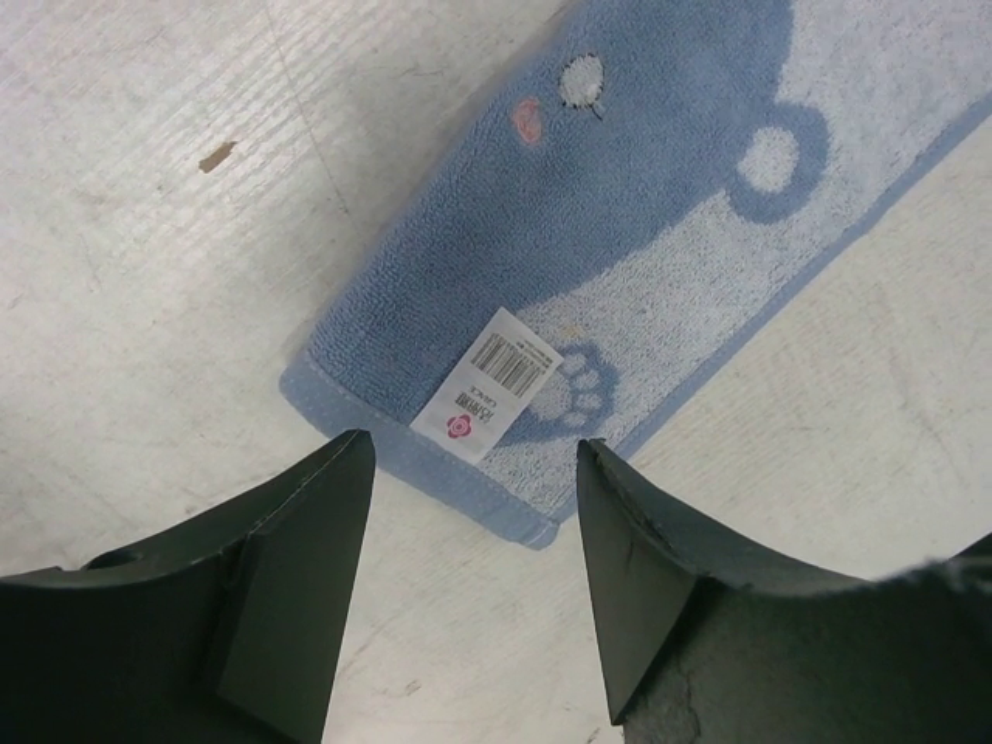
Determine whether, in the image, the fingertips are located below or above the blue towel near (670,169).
Below.
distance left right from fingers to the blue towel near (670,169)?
2.4 inches right.
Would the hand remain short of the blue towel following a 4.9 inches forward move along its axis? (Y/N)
N.
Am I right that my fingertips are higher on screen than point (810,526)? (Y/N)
Y.
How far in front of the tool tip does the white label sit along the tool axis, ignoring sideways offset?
Approx. 2.3 inches.
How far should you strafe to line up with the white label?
0.4 inches right.
